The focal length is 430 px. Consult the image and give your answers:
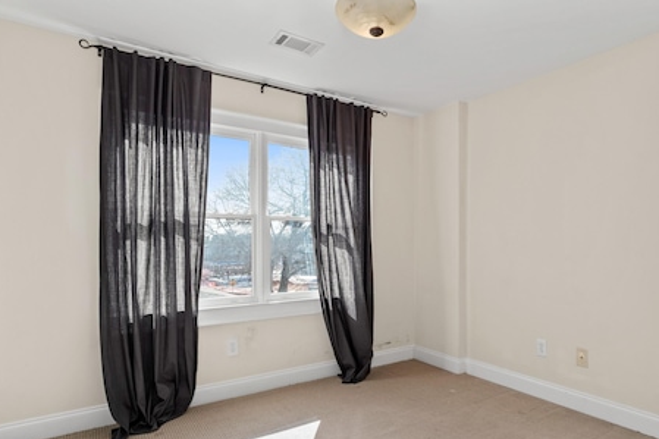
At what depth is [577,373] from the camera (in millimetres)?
2817

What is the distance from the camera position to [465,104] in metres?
3.88

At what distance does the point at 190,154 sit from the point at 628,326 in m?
3.19

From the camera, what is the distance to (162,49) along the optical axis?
3.06 meters

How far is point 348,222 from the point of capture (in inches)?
148

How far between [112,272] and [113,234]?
0.24 meters

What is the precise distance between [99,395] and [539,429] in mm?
2843

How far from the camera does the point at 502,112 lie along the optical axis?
11.6 ft

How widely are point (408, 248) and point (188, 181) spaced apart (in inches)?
87.1

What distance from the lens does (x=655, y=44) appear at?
2.49m

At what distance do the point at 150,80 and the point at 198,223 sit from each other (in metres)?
0.99

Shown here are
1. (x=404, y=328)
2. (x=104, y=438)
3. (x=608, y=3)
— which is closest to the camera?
(x=608, y=3)

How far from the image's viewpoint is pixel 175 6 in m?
2.53

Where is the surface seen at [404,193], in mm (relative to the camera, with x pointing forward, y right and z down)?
(4281, 778, -262)

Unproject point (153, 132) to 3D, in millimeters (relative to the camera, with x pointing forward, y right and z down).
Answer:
(3009, -1143, -564)

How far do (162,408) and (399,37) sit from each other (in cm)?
286

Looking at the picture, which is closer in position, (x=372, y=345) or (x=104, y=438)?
(x=104, y=438)

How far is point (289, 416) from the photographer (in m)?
2.92

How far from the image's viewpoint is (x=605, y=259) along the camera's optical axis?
2703 millimetres

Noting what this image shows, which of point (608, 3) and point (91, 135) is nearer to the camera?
point (608, 3)

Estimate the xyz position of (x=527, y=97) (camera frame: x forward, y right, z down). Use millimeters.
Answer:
(3311, 1601, -975)

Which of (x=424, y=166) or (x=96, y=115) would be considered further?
(x=424, y=166)

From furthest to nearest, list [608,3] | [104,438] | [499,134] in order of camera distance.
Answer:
[499,134] → [104,438] → [608,3]
